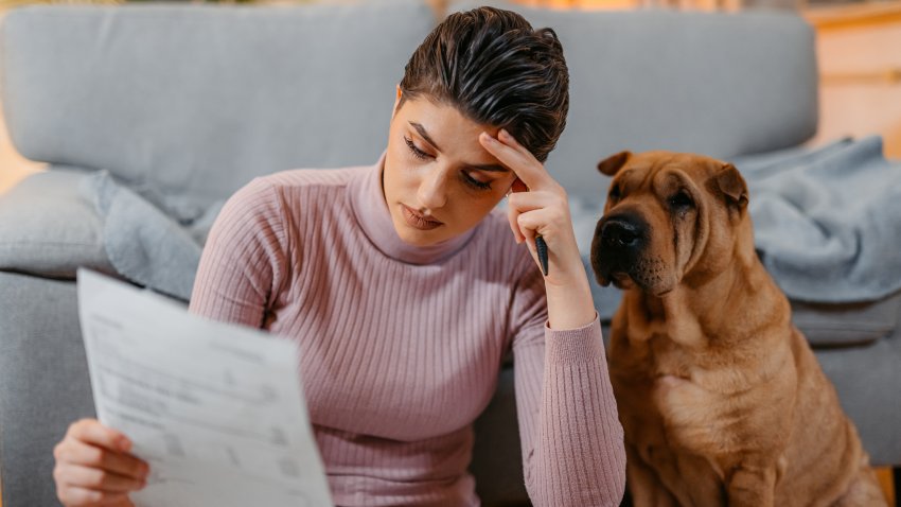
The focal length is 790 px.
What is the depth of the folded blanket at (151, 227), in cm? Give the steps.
Endpoints: (79, 187), (208, 232)
Real size: about 20.7 cm
Size in the image = sqrt((208 - 79)^2 + (232 - 187)^2) = 137 px
Depth = focal length * real size / size in the image = 790 * 20.7 / 137 = 119.4 cm
